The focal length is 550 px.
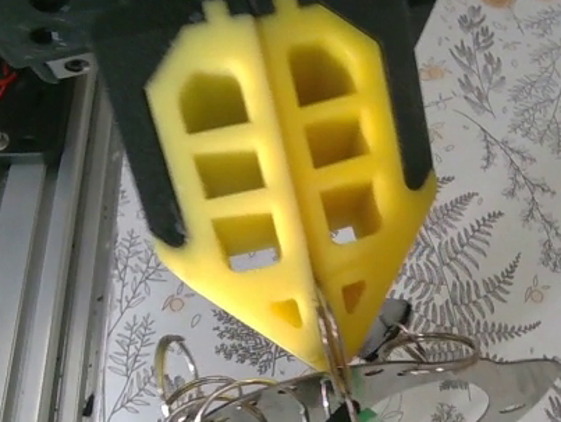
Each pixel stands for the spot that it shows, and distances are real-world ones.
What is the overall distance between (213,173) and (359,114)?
27 millimetres

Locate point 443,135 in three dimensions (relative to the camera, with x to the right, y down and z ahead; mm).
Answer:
(108, -50, 360)

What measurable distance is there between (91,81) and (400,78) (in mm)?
329

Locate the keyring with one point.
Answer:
(521,390)

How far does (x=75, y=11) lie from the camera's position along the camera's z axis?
0.352 feet

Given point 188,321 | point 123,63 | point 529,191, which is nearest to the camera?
point 123,63

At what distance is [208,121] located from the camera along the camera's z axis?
0.321 ft

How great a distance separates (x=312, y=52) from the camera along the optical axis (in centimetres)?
9.3

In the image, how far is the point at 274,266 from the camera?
9.4 centimetres

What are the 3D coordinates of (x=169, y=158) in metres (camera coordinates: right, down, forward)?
(-0.018, -0.008, 0.091)

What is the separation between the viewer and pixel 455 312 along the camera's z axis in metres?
0.294

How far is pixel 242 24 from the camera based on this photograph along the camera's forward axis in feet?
0.296

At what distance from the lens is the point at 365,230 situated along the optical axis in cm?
10.4

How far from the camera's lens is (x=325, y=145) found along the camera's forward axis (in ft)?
0.320

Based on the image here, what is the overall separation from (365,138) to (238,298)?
0.117ft

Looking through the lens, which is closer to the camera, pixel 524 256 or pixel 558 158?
pixel 524 256

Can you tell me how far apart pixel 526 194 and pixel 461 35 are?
0.143 m

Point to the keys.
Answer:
(234, 414)

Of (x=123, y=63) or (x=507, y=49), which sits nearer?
(x=123, y=63)
